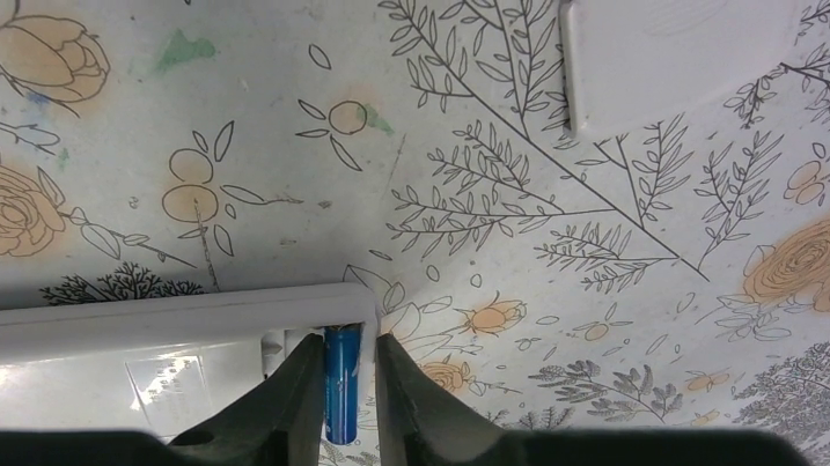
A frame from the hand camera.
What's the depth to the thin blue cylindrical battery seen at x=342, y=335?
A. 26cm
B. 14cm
B
